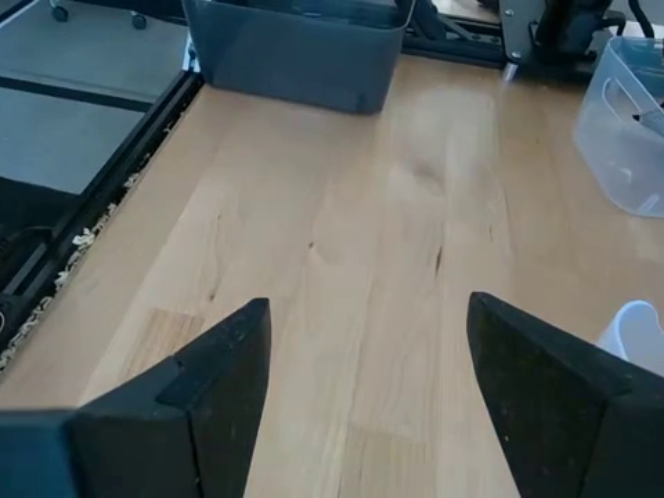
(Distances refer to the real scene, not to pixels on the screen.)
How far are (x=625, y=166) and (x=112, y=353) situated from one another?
401mm

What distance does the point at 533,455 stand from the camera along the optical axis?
7.9 cm

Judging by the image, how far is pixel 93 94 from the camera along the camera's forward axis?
1.706 metres

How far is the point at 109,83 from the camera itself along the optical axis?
1.768 metres

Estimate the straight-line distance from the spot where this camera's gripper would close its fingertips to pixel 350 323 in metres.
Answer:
0.168

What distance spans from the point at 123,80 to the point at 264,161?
5.708ft

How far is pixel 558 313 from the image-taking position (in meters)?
0.293

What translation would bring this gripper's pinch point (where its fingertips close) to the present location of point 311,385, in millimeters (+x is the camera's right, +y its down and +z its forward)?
(-19, 57, 139)

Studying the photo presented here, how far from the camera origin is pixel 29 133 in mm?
1533

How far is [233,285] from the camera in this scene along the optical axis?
28.5 cm

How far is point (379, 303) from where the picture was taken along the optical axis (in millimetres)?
286

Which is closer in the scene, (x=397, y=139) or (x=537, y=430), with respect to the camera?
(x=537, y=430)

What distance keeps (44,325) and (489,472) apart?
10.13 inches

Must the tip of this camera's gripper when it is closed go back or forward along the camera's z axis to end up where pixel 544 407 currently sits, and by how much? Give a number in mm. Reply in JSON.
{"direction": "back", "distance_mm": 35}

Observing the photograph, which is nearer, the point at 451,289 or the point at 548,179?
the point at 451,289

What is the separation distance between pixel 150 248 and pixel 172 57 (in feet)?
6.301

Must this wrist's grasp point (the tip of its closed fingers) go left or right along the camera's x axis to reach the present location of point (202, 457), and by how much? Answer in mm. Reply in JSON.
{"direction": "left", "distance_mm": 26}

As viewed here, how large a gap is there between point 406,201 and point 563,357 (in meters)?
0.283

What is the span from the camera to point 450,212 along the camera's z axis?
34.5 cm

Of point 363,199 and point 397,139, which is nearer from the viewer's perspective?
point 363,199

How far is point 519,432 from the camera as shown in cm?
8.3

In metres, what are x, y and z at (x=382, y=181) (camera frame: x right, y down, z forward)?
(0.040, -0.054, 0.361)

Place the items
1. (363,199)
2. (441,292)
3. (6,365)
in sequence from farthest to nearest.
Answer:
1. (363,199)
2. (441,292)
3. (6,365)

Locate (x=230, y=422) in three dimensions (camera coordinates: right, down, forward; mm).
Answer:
(-17, 29, 75)

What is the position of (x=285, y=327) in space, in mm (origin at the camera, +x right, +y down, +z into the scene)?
(-28, 47, 269)

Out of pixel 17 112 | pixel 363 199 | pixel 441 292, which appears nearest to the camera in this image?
pixel 441 292

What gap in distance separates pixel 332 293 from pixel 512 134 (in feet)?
0.821
